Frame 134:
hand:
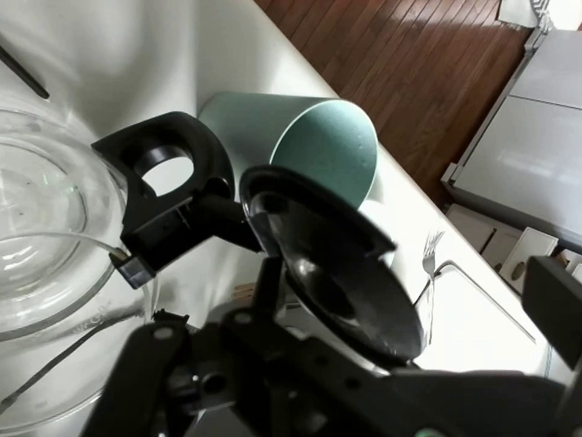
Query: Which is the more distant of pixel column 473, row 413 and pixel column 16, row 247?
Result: Pixel column 16, row 247, I'd say.
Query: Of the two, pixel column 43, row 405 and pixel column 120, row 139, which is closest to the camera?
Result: Pixel column 120, row 139, I think.
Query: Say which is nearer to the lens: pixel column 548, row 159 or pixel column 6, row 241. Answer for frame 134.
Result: Should be pixel column 6, row 241.
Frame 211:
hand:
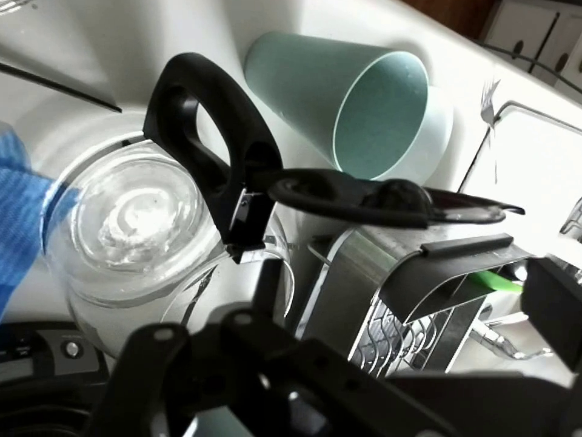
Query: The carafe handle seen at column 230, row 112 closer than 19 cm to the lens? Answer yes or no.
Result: No
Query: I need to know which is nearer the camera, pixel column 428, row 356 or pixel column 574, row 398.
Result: Pixel column 574, row 398.
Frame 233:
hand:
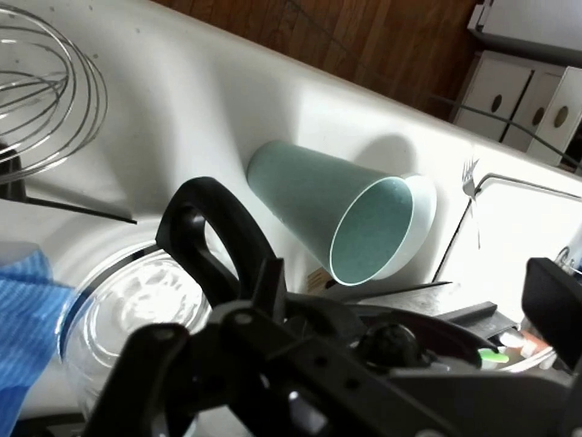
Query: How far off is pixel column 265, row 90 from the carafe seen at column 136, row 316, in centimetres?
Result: Roughly 21.7 cm in a straight line.
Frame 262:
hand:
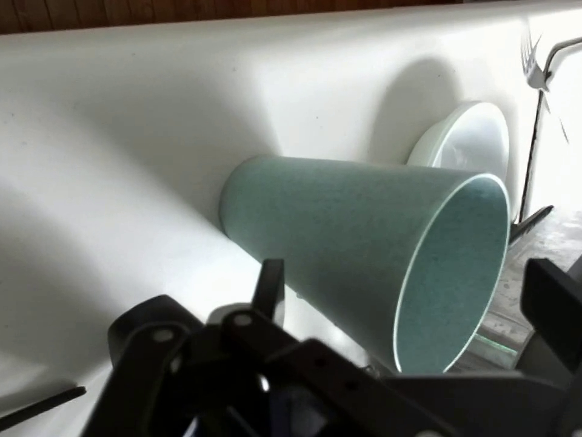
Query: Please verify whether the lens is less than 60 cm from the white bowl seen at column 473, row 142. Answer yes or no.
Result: Yes
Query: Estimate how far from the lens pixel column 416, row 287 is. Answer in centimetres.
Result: Looks like 21.3 cm.
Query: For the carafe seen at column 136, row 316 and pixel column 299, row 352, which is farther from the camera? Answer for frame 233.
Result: The carafe seen at column 136, row 316 is the farther one.
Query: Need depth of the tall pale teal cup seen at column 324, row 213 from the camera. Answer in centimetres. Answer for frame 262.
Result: I'd estimate 17.3 cm.
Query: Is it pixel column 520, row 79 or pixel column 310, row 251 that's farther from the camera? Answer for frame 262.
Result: Pixel column 520, row 79 sits farther back.
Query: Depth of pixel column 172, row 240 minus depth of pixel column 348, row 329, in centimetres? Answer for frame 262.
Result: Pixel column 172, row 240 is farther by 6.1 cm.
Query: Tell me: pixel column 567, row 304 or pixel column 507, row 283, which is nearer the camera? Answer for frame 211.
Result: I'd say pixel column 567, row 304.
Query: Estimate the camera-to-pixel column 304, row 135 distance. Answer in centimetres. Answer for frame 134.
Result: Depth: 32.1 cm.
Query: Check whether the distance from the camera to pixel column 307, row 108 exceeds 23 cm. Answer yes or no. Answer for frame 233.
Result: Yes
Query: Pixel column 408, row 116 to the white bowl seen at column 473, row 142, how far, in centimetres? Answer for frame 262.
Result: Somewhere around 8.3 cm.
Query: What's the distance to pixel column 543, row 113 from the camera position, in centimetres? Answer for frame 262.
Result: That's 50.7 cm.
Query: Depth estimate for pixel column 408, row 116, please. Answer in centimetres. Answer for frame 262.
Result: About 33.5 cm.
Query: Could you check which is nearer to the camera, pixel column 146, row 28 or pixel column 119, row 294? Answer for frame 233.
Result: Looks like pixel column 146, row 28.
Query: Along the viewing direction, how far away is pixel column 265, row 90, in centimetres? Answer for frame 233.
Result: 36.7 cm from the camera.
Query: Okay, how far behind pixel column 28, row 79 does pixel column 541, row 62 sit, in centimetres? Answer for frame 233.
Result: 150.9 cm more distance.
